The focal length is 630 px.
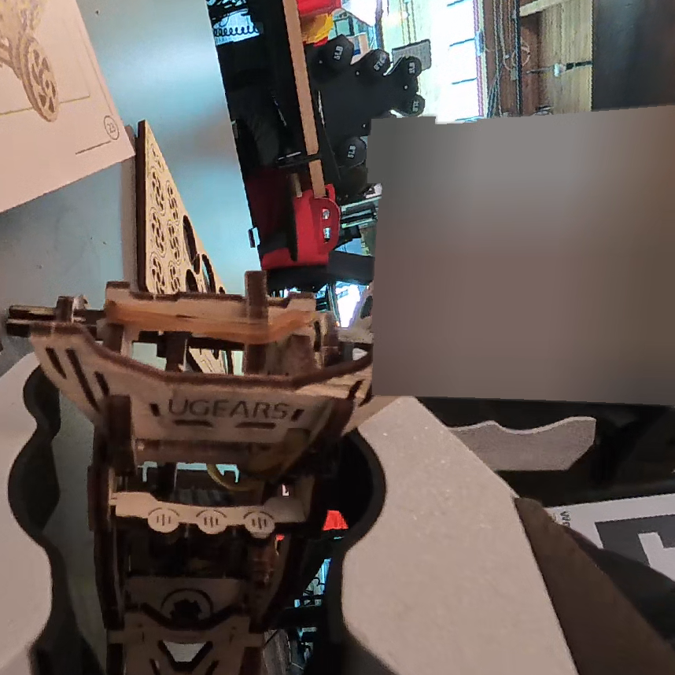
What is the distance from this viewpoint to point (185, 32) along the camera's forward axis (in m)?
0.47

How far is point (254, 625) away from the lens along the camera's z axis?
134 mm

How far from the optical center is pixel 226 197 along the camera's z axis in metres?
0.54

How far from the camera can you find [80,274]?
7.56 inches
